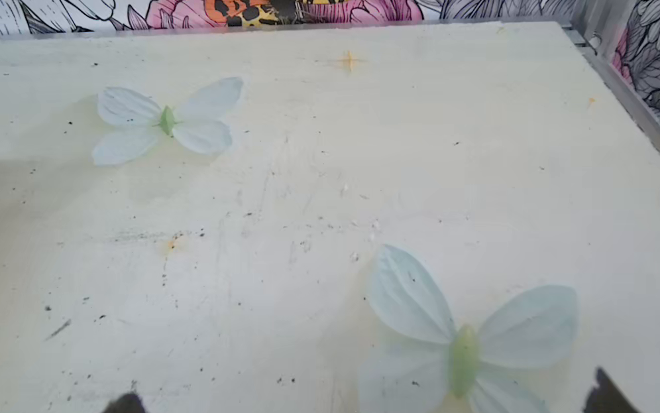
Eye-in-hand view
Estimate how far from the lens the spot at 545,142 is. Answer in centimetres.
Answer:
That's 29.2 cm.
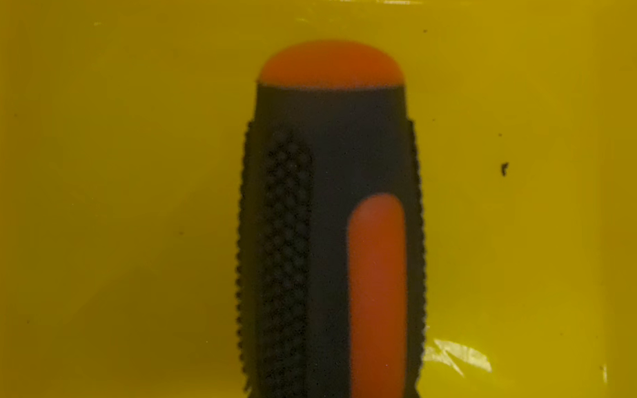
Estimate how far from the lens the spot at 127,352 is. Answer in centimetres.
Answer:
That's 12.1 cm.
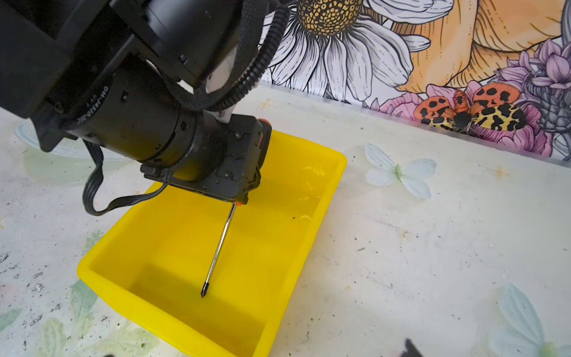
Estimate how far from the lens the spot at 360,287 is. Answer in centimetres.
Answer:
That's 31.3 cm.
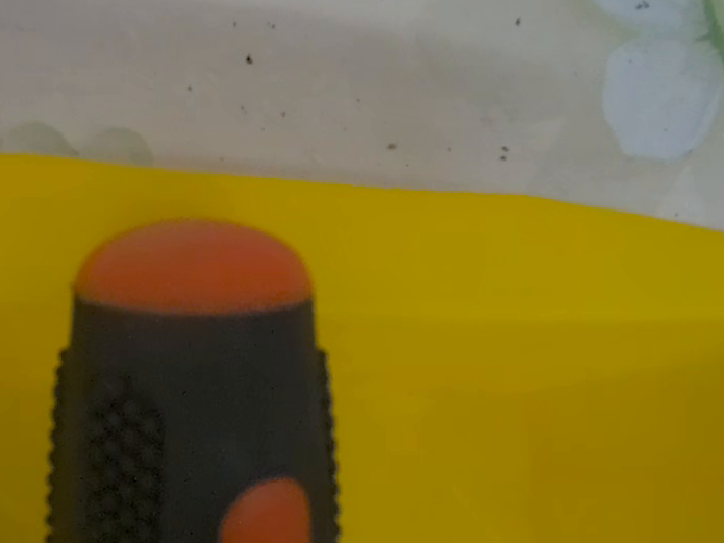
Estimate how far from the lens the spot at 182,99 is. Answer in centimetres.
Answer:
That's 16.6 cm.
